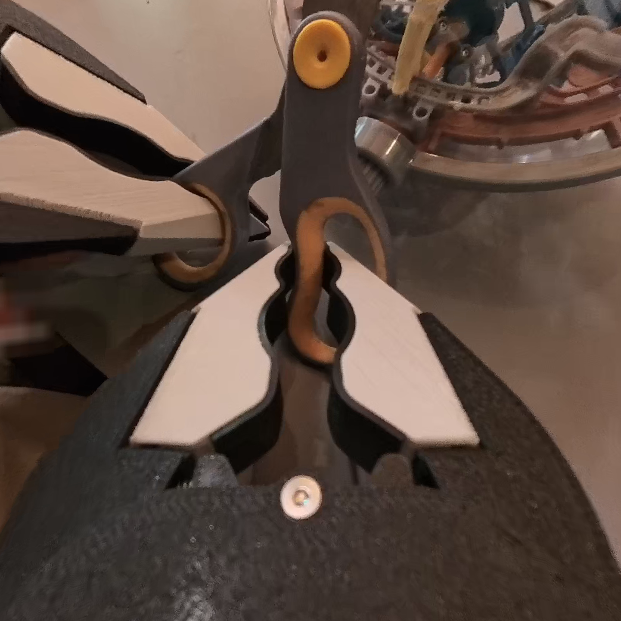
Pixel (x=486, y=345) or pixel (x=398, y=130), which one's closer?
Pixel (x=398, y=130)
What's the distance from my viewpoint to pixel (x=520, y=285)? A rough figure will do.
7 in
What's the range from the camera to pixel (x=337, y=156)? A rough figure will do.
4 in
Which is further off, pixel (x=440, y=585) or pixel (x=528, y=188)?
Pixel (x=528, y=188)
